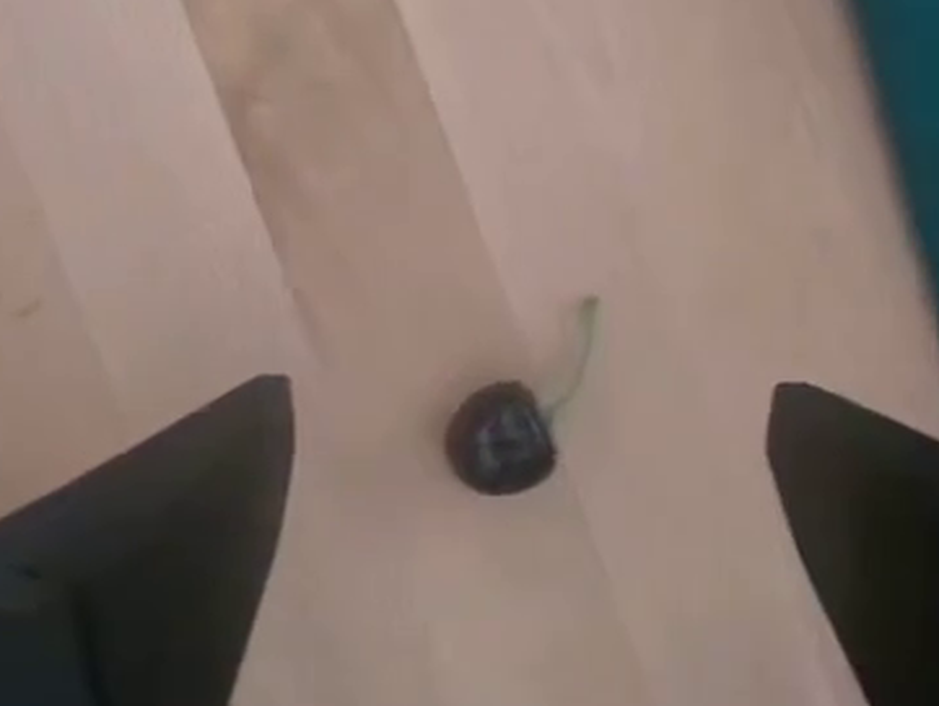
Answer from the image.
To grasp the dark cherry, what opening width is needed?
roughly 24 mm
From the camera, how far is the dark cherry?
roughly 187 mm
